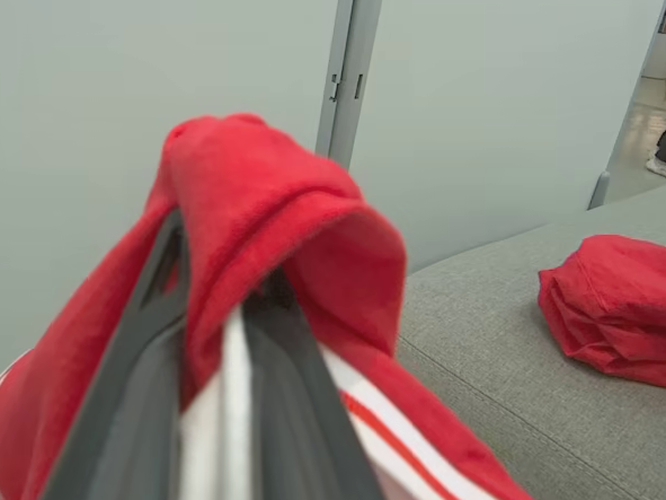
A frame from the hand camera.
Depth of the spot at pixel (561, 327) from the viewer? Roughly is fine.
About 51 centimeters from the camera.
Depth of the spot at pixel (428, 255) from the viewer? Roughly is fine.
About 111 centimeters from the camera.
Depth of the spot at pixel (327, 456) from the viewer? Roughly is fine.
About 7 centimeters from the camera.
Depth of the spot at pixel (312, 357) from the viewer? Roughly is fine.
About 8 centimeters from the camera.
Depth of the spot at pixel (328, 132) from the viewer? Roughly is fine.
About 78 centimeters from the camera.
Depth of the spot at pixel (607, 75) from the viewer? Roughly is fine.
About 132 centimeters from the camera.
